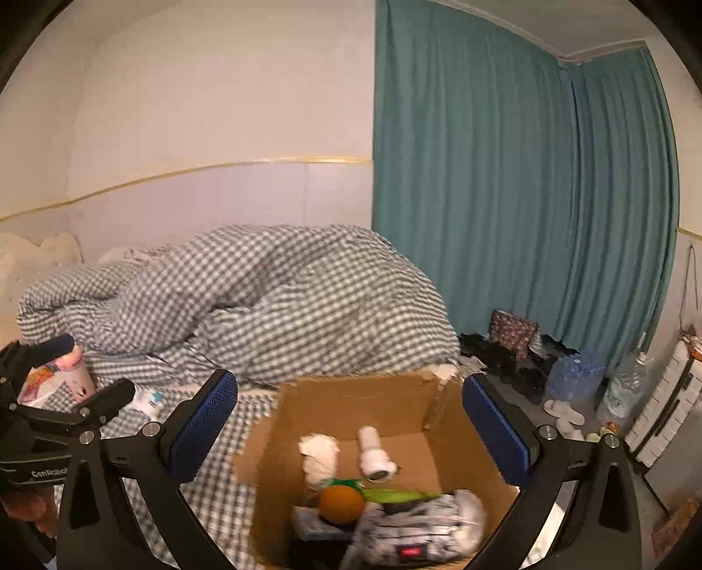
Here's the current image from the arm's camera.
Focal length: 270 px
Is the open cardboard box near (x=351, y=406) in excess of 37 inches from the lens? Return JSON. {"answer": false}
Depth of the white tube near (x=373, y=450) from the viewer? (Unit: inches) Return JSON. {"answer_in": 14.5}
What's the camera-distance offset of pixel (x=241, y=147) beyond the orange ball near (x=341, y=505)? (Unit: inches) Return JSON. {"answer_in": 35.3}
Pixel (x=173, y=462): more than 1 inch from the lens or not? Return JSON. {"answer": true}
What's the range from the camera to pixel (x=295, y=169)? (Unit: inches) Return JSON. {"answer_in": 48.1}
